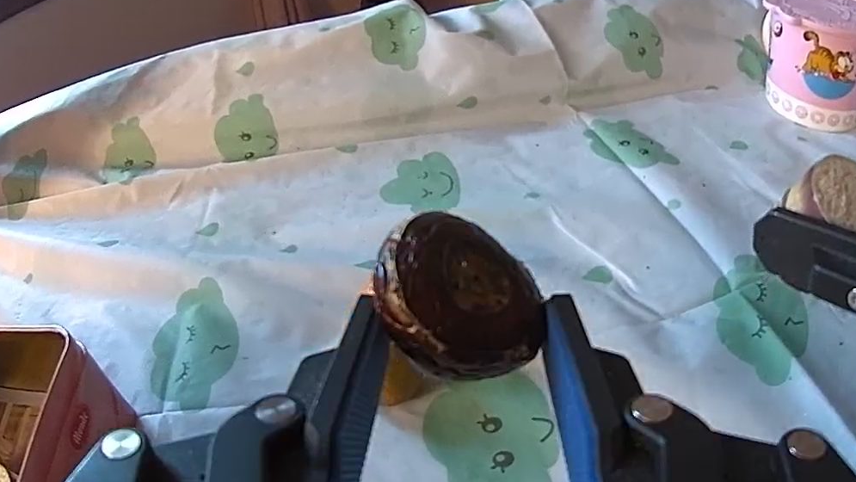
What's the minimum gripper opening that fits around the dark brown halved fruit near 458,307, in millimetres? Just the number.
40
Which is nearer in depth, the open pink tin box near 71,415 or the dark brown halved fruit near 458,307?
dark brown halved fruit
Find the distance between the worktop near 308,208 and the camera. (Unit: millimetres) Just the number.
281
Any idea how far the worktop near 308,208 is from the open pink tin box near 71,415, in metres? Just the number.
0.173
